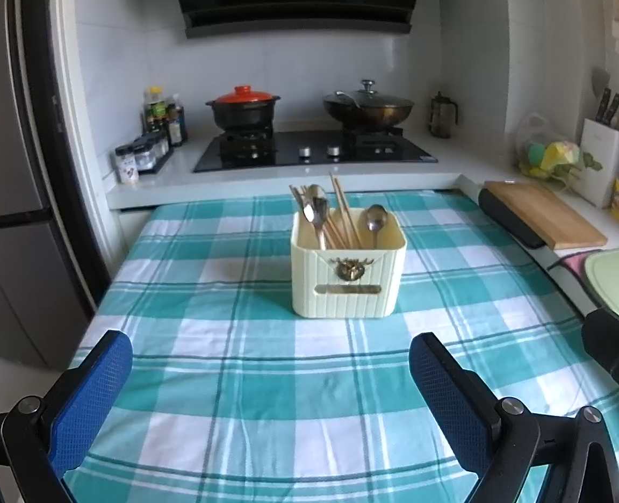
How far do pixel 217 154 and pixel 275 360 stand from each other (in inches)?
32.10

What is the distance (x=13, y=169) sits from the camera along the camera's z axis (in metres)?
0.648

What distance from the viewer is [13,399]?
93.5 centimetres

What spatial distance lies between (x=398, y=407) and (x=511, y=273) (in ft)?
1.304

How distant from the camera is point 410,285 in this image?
0.571m

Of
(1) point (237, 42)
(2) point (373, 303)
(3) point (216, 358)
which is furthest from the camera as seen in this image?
(1) point (237, 42)

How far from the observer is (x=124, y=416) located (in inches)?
13.17

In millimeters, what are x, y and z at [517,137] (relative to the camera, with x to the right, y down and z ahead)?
(715, -370, 916)

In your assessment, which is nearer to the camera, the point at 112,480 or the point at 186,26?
the point at 112,480

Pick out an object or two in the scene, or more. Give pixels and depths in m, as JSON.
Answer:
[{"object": "stove", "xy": [314, 150], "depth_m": 1.050}, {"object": "cream utensil caddy", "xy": [348, 277], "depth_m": 0.456}, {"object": "teal checked tablecloth", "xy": [271, 400], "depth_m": 0.381}, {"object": "wok", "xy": [368, 107], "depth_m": 0.945}, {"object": "red-lidded pot", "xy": [243, 110], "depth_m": 0.964}]

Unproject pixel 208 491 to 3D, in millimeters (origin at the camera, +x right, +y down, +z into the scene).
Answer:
(-97, 255, 271)

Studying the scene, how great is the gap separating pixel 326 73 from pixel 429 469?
1.350 meters

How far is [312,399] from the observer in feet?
1.259

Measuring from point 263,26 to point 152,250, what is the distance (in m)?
0.930

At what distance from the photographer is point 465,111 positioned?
45.05 inches

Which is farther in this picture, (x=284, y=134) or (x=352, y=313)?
(x=284, y=134)

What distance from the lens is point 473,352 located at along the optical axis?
434 mm

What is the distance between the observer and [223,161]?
0.976m
